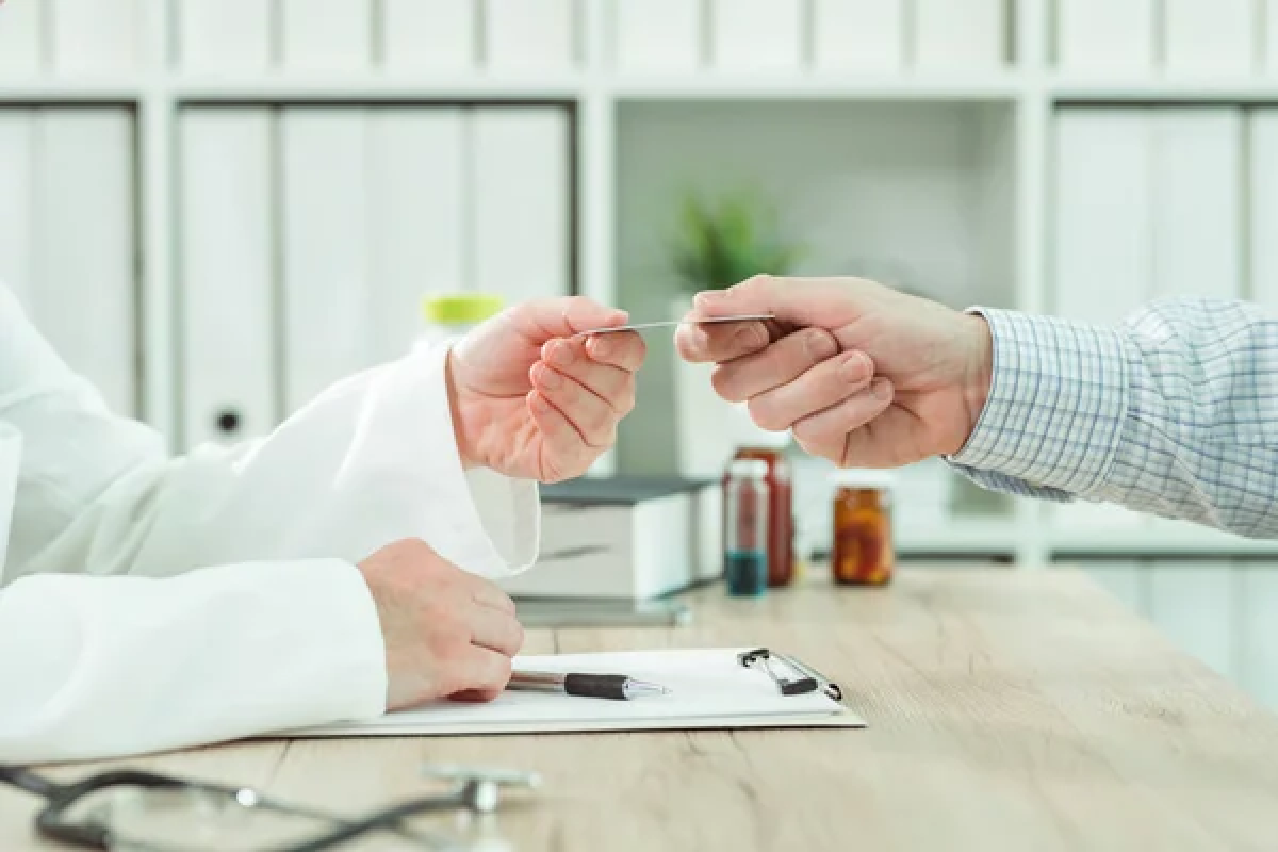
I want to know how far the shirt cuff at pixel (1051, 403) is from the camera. 1.19 meters
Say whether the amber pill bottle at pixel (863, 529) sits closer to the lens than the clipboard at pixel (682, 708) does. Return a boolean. false
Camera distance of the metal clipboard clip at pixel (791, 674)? 1.11 meters
